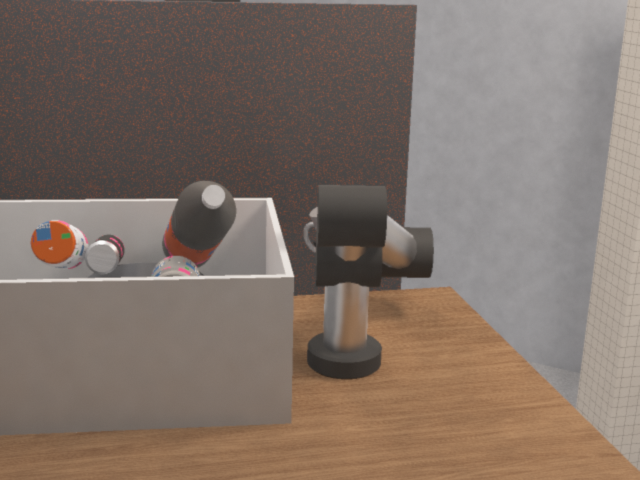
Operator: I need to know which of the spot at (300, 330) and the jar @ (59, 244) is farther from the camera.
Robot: spot at (300, 330)
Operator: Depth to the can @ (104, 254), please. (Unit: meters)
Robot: 1.40
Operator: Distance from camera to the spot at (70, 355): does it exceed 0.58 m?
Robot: Yes
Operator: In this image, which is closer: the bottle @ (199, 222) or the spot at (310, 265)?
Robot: bottle @ (199, 222)
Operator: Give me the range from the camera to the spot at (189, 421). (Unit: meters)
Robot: 1.23
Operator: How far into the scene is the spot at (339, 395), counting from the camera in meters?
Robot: 1.33
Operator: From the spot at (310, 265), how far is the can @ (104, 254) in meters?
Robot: 0.75
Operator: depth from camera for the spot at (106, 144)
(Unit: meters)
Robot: 1.88
